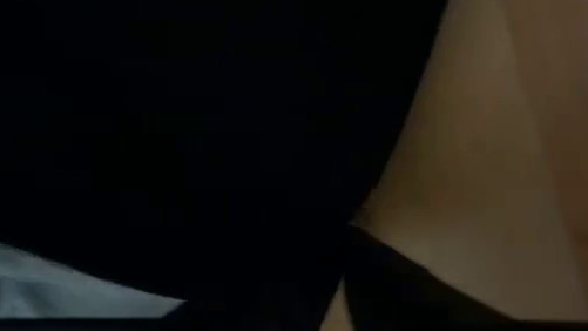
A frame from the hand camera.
1. Estimate depth: pixel x=455, y=35. Reply in plain English.
Approximately 0.092 m.
2. Give me the depth of pixel x=452, y=269. Reply in plain English.
That's 0.112 m.
3. Which is further into the scene, pixel x=393, y=191 or pixel x=533, y=31? Reply in plain English.
The farther one is pixel x=393, y=191.
4. How far from pixel x=393, y=191 is pixel x=533, y=31? Reply in plain English.
I get 0.050 m.
5. Please determine how far apart pixel x=567, y=189 and pixel x=455, y=35 are. Reply in plain English.
The distance is about 0.048 m.
